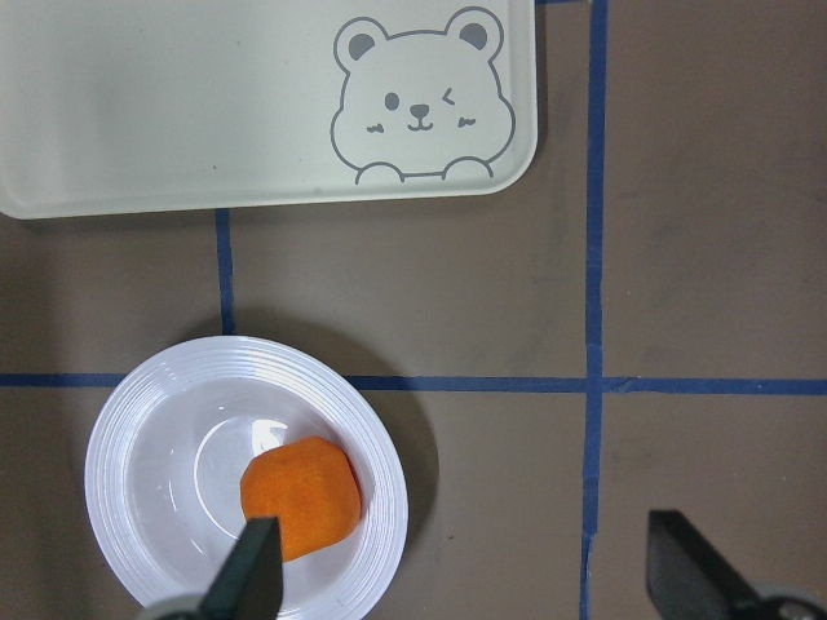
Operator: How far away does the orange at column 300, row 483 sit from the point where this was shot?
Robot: Maybe 36.4 centimeters.
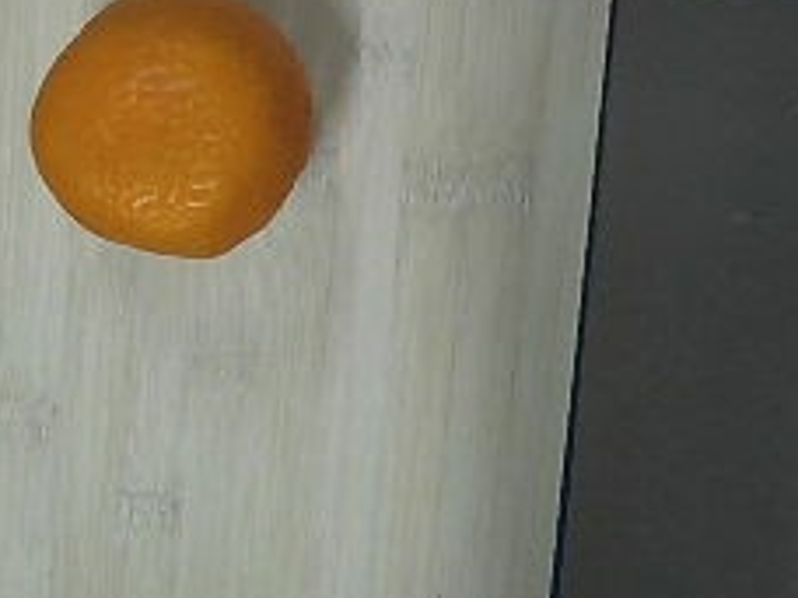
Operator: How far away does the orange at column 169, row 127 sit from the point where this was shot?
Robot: Maybe 39.9 centimeters.
